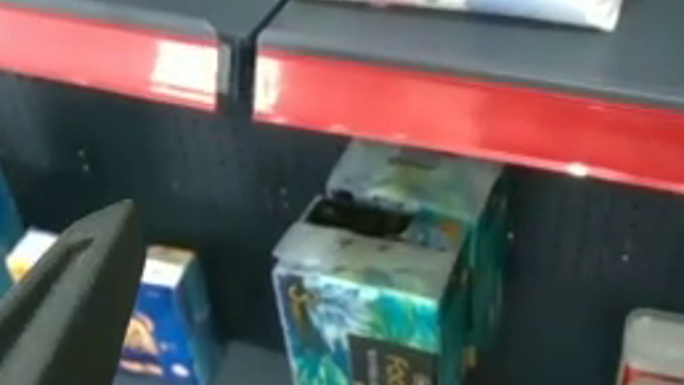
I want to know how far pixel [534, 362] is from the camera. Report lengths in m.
0.781
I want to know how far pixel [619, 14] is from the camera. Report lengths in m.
0.492
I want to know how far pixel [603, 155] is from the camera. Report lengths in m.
0.435
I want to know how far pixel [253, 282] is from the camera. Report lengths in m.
0.850
